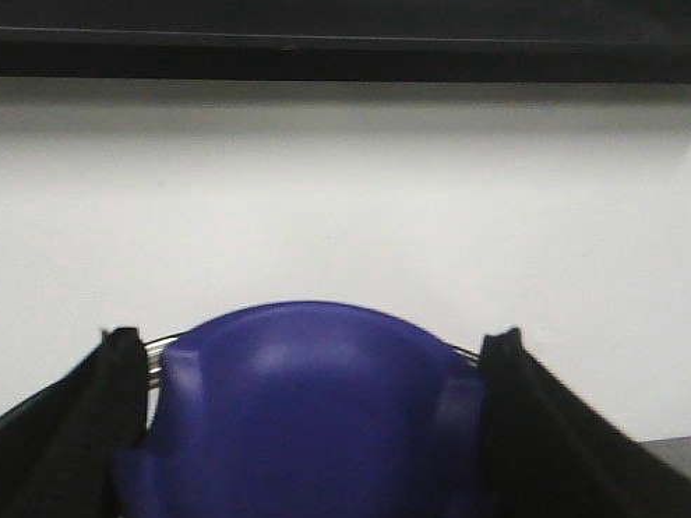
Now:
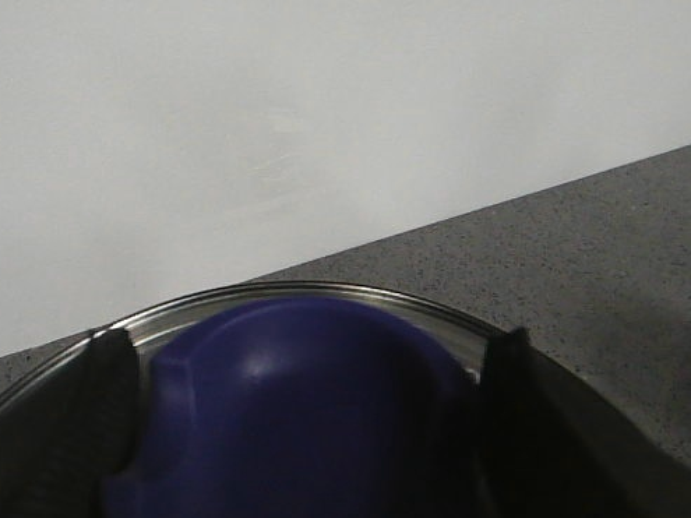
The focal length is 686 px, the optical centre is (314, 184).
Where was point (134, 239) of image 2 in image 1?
hidden
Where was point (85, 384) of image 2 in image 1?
on the gripper
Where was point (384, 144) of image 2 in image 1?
[622, 370]
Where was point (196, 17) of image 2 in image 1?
[495, 257]
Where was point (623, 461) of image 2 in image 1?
on the gripper
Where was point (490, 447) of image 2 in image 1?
on the gripper
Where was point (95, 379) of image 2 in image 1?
on the gripper
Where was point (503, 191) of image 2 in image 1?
out of view
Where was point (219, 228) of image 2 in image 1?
hidden
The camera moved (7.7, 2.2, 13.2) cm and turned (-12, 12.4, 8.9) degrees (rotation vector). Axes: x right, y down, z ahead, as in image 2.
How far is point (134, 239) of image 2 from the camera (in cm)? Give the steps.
Same point in image 1: hidden, so can't triangulate
Depth ≈ 38.9 cm
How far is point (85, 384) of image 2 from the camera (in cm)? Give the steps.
Same point in image 1: it moves with the camera, so can't triangulate
Depth ≈ 9.1 cm
